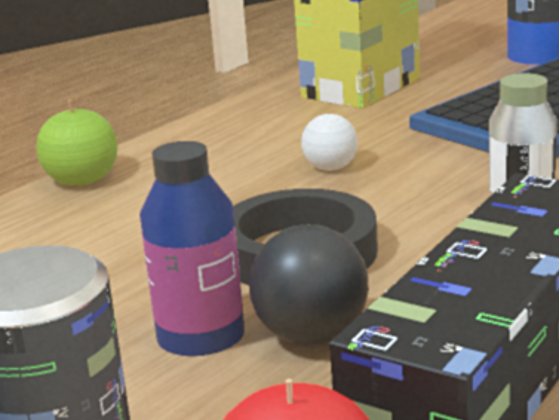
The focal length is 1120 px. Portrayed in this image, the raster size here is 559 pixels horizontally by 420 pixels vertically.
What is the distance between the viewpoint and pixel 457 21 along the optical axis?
3.999 feet

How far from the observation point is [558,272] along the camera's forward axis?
0.55 metres

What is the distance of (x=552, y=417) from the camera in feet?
1.81

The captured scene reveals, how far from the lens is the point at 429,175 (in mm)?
837

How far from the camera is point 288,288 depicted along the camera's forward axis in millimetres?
593

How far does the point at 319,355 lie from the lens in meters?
0.62

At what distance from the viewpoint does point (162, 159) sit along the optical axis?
0.59 meters

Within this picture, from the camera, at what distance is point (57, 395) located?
0.45m
